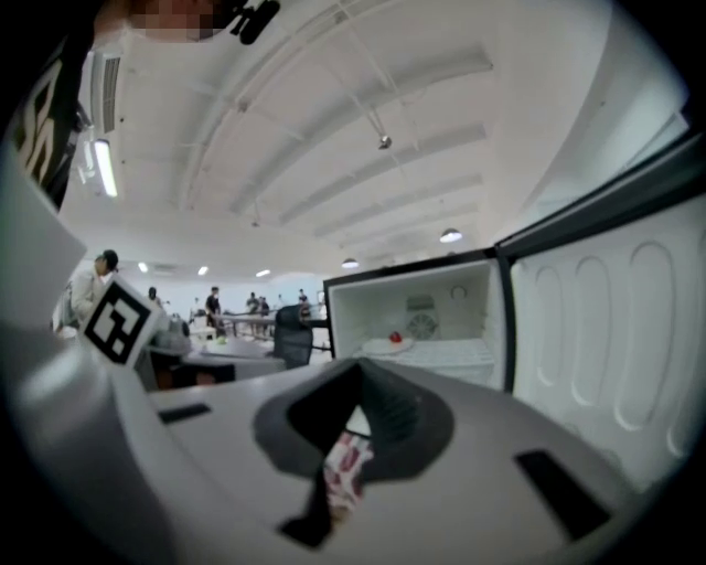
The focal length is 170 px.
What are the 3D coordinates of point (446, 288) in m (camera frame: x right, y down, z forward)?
(0.270, 0.031, 0.465)

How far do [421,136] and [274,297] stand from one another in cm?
494.3

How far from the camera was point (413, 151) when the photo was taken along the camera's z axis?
259.4 centimetres

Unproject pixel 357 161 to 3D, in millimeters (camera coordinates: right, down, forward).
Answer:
(28, -2212, 2777)

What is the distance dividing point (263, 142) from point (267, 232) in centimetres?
250.0

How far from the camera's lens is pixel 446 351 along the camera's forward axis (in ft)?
1.205

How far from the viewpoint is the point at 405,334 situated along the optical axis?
0.511 m

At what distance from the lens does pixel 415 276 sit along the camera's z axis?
1.033ft

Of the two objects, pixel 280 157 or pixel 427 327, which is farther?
pixel 280 157

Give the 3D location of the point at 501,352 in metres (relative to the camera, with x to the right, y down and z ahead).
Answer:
(0.261, 0.134, 0.228)

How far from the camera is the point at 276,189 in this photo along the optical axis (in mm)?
3124

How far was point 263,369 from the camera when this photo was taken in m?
0.131

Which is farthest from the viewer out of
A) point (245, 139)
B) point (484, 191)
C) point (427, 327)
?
point (484, 191)

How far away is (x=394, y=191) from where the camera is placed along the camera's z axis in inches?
137.51

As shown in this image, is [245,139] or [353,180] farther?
[353,180]

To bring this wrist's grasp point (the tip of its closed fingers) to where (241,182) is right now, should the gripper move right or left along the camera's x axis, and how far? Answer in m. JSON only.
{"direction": "left", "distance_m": 2.325}

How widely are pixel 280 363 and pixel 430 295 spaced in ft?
1.504

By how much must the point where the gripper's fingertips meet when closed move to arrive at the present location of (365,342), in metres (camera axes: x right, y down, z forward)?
(0.037, 0.155, 0.407)

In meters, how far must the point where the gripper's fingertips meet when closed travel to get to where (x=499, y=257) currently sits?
0.268

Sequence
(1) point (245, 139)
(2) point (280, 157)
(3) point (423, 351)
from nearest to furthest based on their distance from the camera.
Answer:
1. (3) point (423, 351)
2. (1) point (245, 139)
3. (2) point (280, 157)

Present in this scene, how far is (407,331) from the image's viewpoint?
0.508m

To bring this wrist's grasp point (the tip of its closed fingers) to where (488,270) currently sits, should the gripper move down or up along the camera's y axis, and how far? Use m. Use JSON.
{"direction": "up", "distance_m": 0.067}

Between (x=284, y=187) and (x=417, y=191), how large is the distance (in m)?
2.962

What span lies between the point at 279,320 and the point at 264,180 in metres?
3.074

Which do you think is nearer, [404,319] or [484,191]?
[404,319]

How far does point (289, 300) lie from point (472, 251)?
4557mm

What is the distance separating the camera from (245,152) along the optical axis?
82.05 inches
